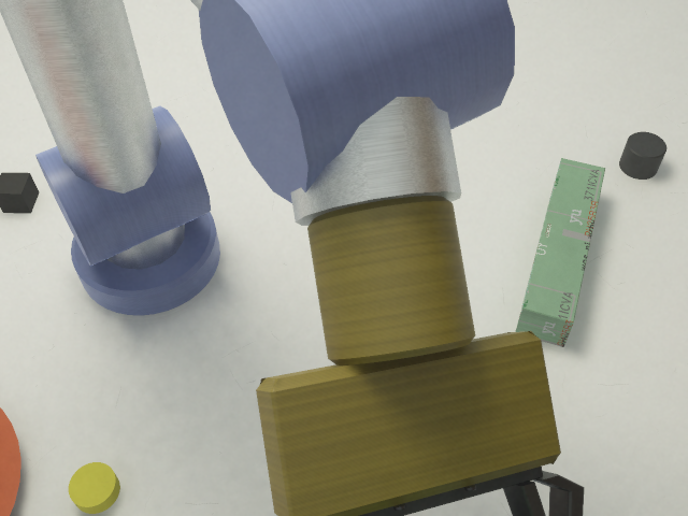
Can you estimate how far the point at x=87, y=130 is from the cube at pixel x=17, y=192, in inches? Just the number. 9.3
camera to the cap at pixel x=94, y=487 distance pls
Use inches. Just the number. 21.7
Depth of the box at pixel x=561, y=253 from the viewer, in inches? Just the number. 25.5
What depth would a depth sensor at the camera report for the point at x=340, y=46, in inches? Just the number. 11.4
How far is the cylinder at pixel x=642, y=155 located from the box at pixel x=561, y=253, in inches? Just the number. 6.3
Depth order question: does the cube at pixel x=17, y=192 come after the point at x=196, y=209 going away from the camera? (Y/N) Y
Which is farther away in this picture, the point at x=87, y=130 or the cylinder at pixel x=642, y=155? cylinder at pixel x=642, y=155
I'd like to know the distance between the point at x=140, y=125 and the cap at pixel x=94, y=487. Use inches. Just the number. 10.4
